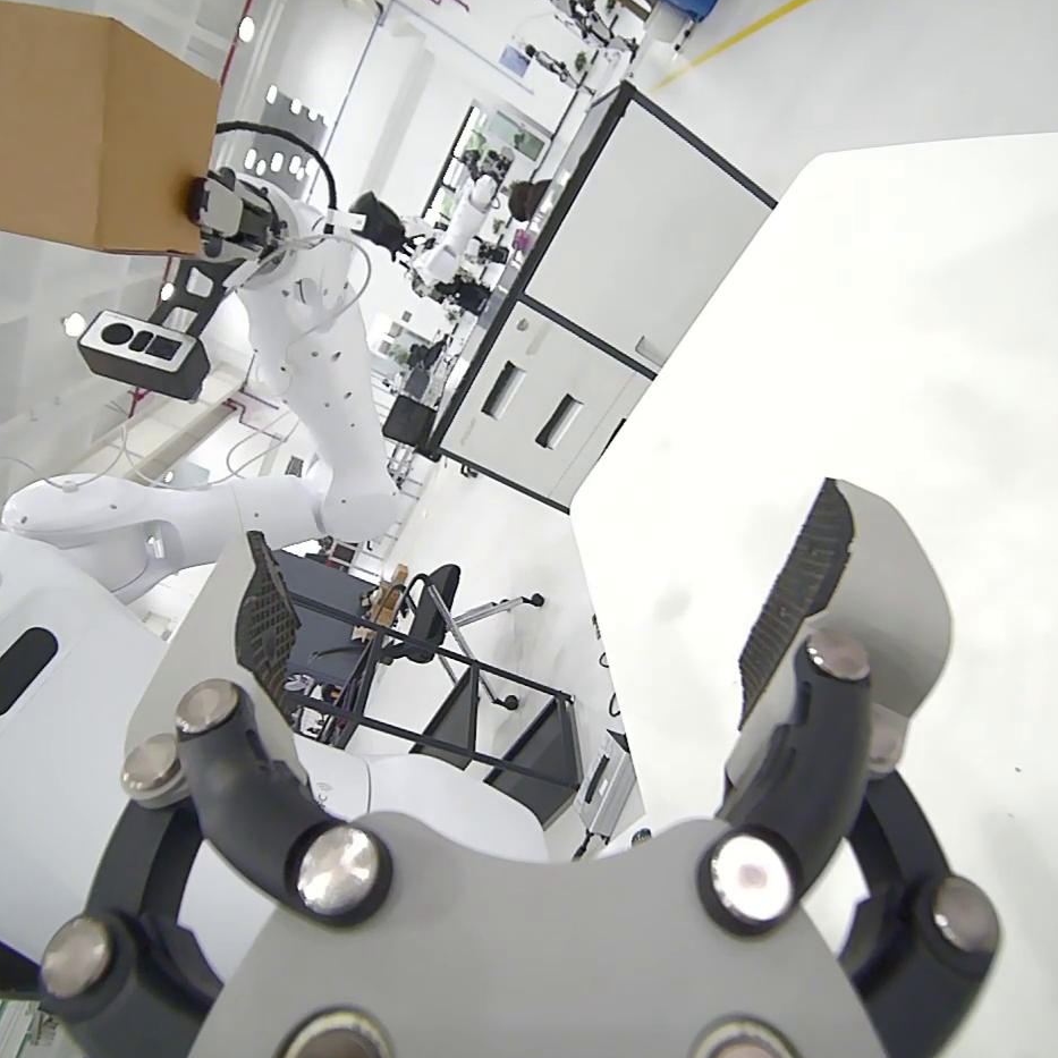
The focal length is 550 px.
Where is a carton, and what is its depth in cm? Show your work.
Pixel: (58, 117)
Edge pixels: (42, 240), (76, 11)
Apparent size = sqrt((76 - 42)**2 + (240 - 11)**2) = 232 px
True size ~ 8.2 cm
Depth = focal length * true size / apparent size = 550 * 8.2 / 232 = 19.4 cm
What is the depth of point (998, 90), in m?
1.09
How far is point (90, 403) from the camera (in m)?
5.91
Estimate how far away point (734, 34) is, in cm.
290.9
